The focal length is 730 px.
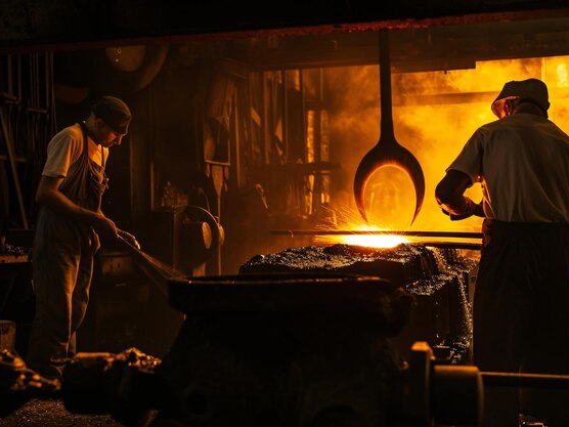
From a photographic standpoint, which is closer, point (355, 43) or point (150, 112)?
point (150, 112)

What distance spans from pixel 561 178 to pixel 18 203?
5.17 m

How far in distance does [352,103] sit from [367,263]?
11.8m

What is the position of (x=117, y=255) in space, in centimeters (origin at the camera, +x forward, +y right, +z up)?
(715, -164, -41)

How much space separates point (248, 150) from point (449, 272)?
5830mm

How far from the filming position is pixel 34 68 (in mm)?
7385

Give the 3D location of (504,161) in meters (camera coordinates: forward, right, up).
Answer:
(3.74, 1.12, 0.27)

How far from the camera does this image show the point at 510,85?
13.2 ft

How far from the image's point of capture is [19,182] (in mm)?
7454

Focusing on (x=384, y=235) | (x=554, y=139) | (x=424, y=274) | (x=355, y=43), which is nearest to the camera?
(x=554, y=139)

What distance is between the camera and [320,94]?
50.4ft

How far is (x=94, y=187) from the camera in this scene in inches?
207

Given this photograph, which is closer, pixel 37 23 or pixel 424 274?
pixel 37 23

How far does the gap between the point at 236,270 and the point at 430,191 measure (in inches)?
327

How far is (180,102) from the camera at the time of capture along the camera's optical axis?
865 cm

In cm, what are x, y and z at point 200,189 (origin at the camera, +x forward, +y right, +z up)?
(889, -103, 29)

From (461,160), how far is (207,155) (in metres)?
5.39

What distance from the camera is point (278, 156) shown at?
12.5 m

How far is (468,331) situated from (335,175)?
34.7ft

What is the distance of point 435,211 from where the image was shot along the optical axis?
56.9 ft

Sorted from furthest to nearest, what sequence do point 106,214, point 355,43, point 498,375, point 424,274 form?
point 355,43, point 106,214, point 424,274, point 498,375

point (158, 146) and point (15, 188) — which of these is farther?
point (158, 146)

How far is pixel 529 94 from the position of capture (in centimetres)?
394
